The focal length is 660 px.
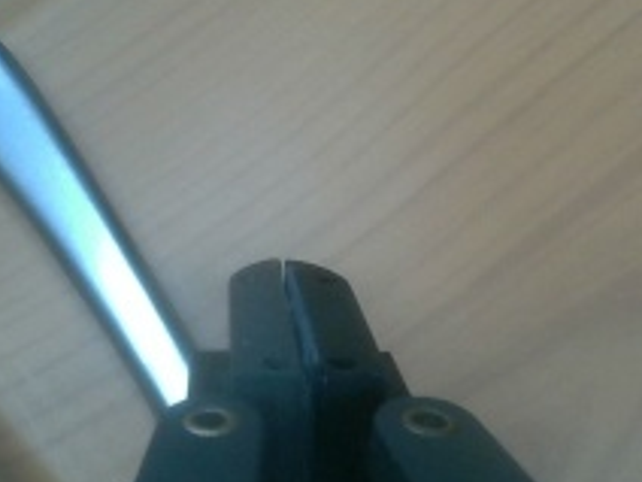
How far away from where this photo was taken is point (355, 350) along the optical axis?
0.082 m

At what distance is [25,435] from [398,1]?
110 mm

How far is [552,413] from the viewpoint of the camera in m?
0.120

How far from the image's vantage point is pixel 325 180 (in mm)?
126

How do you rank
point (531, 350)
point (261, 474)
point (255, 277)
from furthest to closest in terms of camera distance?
point (531, 350) → point (255, 277) → point (261, 474)

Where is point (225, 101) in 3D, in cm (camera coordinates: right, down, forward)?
(-1.9, -2.7, 12.8)

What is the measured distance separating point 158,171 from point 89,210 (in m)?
0.015

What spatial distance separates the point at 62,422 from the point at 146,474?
5.3 cm

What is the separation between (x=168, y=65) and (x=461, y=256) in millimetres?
67

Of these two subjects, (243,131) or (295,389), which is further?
(243,131)

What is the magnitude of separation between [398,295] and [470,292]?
0.013 meters

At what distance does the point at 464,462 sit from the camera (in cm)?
6.7

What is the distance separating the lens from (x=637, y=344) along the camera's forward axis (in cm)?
12.6

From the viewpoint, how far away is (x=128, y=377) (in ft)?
0.358

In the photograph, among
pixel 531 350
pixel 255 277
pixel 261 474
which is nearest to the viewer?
pixel 261 474

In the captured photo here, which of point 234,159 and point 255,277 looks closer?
point 255,277

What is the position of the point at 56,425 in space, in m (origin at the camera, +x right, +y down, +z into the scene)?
(-0.045, 0.031, 0.104)

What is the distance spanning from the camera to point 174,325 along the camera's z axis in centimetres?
10.9

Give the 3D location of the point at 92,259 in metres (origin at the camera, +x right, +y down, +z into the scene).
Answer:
(-0.040, 0.003, 0.111)

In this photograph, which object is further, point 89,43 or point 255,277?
point 89,43

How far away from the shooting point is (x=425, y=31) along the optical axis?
139 mm

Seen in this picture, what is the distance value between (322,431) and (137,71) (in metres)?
0.083

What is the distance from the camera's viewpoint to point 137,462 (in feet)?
0.344
